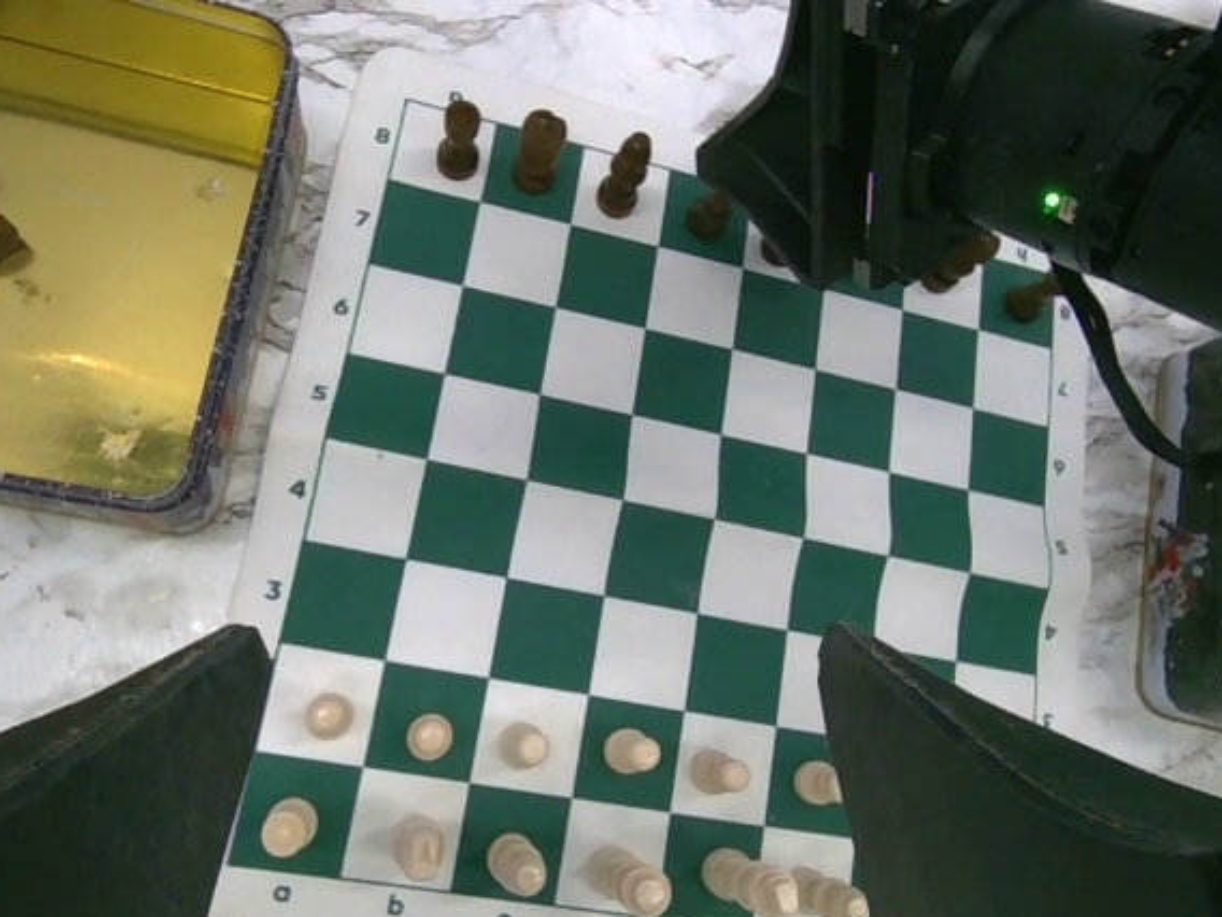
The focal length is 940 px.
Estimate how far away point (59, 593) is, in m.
0.311
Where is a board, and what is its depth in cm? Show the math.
Pixel: (635, 457)
Opposite edges: (262, 477), (1075, 659)
Span in the image = √((1075 − 262)² + (659 − 477)²) = 833 px
True span ≈ 33.2 cm
Distance = focal length × true span ÷ span in the image = 940 × 33.2 ÷ 833 = 37.5 cm
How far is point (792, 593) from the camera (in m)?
0.366
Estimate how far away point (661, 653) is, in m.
0.350
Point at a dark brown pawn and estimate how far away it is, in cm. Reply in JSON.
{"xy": [618, 192], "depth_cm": 37.0}
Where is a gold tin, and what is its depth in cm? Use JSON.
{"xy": [29, 382], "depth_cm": 31.8}
